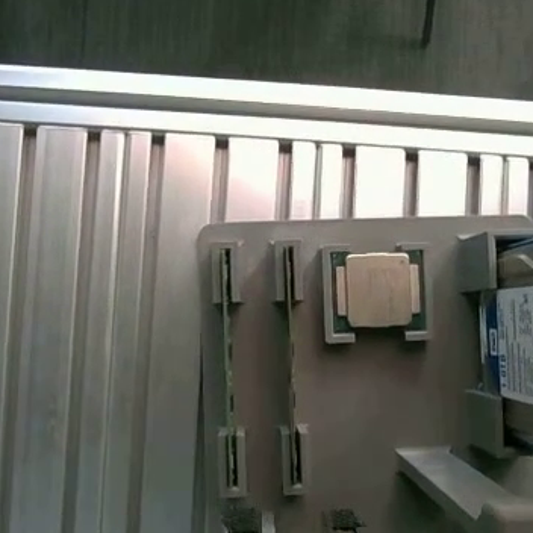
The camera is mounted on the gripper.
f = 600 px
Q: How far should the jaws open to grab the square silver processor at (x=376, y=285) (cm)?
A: Just about 4.9 cm.
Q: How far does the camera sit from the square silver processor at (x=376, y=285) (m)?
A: 0.350 m, roughly.
